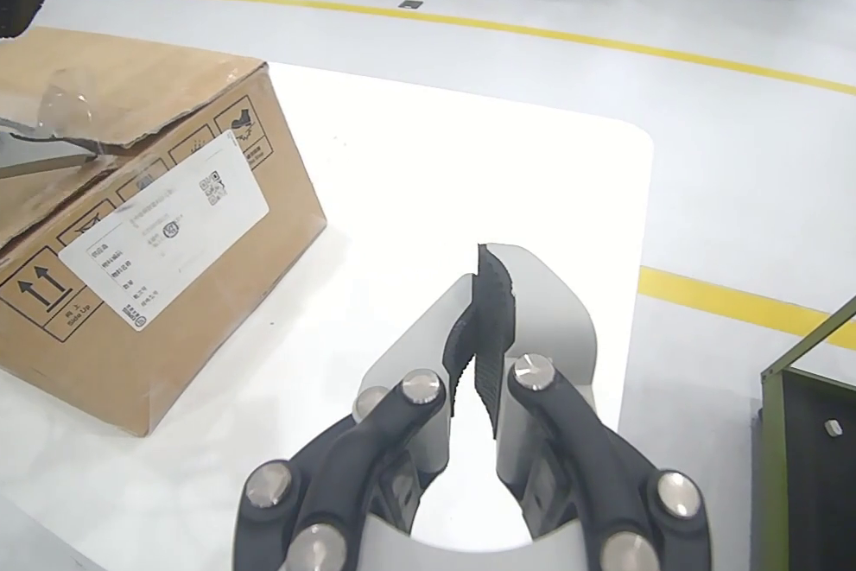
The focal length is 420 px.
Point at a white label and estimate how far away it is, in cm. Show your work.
Pixel: (147, 250)
Edges: (96, 293), (251, 173)
Size in the image = sqrt((251 - 96)^2 + (293 - 173)^2) = 196 px
True size ≈ 12.8 cm
Depth = focal length * true size / size in the image = 420 * 12.8 / 196 = 27.4 cm
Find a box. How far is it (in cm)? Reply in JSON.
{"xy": [208, 199], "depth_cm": 29.0}
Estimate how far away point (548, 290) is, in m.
0.113
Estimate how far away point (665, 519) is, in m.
0.067
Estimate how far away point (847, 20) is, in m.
2.374
